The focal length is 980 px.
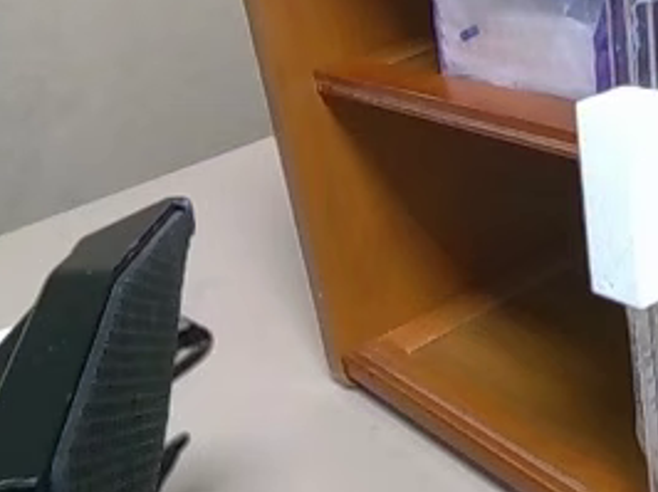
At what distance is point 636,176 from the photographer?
25.3 centimetres

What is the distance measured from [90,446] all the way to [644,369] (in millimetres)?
256

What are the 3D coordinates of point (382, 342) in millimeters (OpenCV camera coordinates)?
(27, 47, 488)

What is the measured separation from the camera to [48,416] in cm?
7.5

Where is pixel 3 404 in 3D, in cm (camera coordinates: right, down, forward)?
(-2.4, 1.2, 7.6)

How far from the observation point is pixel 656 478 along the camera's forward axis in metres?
0.321

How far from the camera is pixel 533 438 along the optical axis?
0.402 meters

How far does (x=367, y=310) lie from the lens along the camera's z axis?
482mm

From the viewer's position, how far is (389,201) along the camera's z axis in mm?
469

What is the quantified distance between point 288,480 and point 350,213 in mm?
124

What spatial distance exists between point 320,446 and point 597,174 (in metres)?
0.243

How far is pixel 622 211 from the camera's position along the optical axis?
259mm

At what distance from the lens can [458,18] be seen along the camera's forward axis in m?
0.377

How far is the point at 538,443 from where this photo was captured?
1.304 ft

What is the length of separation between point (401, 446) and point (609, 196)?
0.218 meters

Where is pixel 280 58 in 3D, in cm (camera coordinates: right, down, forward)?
(-2.1, -8.2, 42.4)
